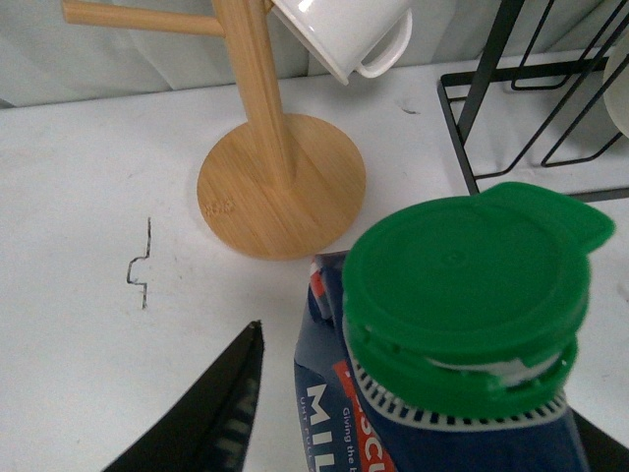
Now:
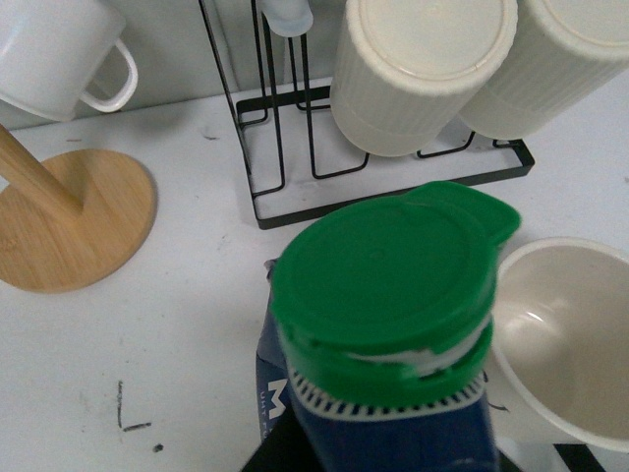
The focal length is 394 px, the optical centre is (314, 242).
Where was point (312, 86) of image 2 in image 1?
[522, 63]
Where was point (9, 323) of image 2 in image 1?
[230, 285]
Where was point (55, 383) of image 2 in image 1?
[285, 351]
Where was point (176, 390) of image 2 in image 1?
hidden
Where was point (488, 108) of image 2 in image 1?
out of view
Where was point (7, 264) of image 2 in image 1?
[227, 226]
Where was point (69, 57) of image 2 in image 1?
[383, 18]
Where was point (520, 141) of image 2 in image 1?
out of view
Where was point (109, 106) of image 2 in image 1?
[371, 72]
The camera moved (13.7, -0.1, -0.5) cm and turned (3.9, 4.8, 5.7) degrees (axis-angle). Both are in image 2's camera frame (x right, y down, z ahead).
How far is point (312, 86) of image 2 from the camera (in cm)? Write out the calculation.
In image 1: (522, 63)
Lens distortion: small
Without the rotation = (522, 63) rotated by (-3.9, -4.8, -5.7) degrees = (460, 84)
Shift in x = 460 − 312 = 148 px
Pixels from centre = 460 − 314 = 146 px
Depth = (focal length × move right − pixels from centre × move ahead) ÷ shift = (394 × 13.7 − 146 × (-0.5)) ÷ 148 = (5397.8 − (-73)) ÷ 148 = 5470.8 ÷ 148 = 37.0 cm
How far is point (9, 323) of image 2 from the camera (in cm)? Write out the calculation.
In image 1: (230, 285)
Lens distortion: small
Without the rotation = (230, 285) rotated by (-3.9, -4.8, -5.7) degrees = (200, 324)
Shift in x = 200 − 9 = 191 px
Pixels from centre = 200 − 314 = -114 px
Depth = (focal length × move right − pixels from centre × move ahead) ÷ shift = (394 × 13.7 − (-114) × (-0.5)) ÷ 191 = (5397.8 − 57) ÷ 191 = 5340.8 ÷ 191 = 28.0 cm
